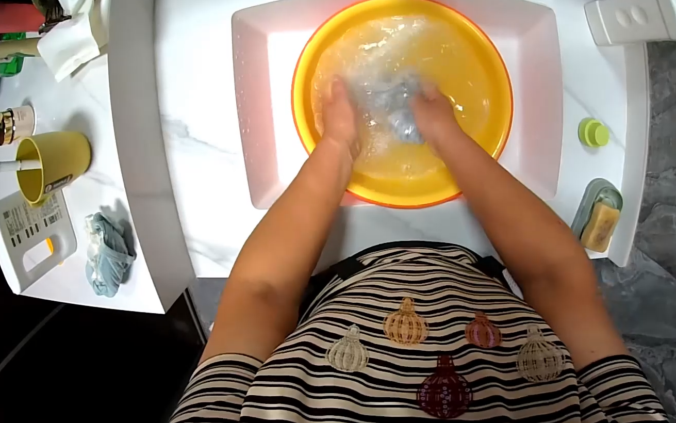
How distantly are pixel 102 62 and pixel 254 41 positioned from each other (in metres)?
0.25

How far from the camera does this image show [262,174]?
0.52 m

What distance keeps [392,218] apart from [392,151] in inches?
5.02

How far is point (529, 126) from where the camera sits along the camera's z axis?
47.6 cm

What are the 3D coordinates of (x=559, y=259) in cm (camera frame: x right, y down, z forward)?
(22.4, 4.3, 26.2)

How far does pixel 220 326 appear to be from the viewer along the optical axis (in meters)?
0.27

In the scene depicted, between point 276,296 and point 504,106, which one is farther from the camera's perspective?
point 504,106

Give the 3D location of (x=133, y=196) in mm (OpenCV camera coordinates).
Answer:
(-295, -29, 391)

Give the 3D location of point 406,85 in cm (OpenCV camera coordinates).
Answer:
(10.3, -19.5, 45.5)

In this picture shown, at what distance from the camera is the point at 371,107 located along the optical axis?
47.1cm

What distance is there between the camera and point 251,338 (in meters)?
0.25

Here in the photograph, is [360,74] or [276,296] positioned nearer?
[276,296]

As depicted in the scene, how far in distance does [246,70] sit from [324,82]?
5.02 inches

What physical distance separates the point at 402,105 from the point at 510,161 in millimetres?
260

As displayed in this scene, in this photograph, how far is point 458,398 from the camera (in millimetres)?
173

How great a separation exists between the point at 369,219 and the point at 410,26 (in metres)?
0.31

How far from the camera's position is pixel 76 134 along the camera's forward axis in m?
0.34

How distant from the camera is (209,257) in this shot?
0.53m

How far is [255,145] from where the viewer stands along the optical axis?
1.643 feet

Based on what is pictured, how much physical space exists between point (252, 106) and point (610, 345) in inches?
21.87
